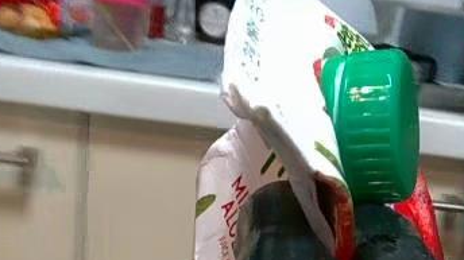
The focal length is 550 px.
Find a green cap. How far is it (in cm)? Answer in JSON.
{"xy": [375, 123], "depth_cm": 8.4}
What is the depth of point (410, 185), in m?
0.09
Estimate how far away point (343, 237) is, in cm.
7.5
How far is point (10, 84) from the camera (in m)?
0.48
